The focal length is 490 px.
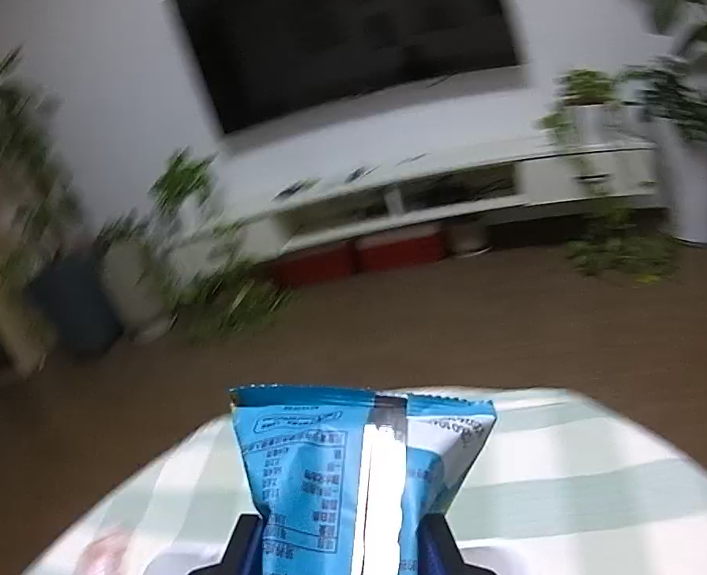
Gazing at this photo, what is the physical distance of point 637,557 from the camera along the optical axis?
8.97 inches

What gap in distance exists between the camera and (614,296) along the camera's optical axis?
56.98 inches

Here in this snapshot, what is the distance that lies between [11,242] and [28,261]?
0.980ft

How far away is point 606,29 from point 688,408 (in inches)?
61.86

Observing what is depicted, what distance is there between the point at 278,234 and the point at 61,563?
170.4 centimetres

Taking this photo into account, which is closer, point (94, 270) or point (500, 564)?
point (500, 564)

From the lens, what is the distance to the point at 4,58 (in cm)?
188.7

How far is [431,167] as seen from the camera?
1833 millimetres

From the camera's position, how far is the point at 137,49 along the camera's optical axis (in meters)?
1.919

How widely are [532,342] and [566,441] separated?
1061mm

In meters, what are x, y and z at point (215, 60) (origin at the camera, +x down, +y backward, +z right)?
(-1.031, -1.912, -0.580)

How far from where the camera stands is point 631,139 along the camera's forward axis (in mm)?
1582

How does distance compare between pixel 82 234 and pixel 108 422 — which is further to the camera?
pixel 82 234

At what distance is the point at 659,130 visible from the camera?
5.085 feet

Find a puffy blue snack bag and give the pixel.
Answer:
(351,529)

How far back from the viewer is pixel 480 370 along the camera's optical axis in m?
1.283

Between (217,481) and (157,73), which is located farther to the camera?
(157,73)

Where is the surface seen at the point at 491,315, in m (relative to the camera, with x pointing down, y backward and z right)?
(0.079, -1.543, 0.452)
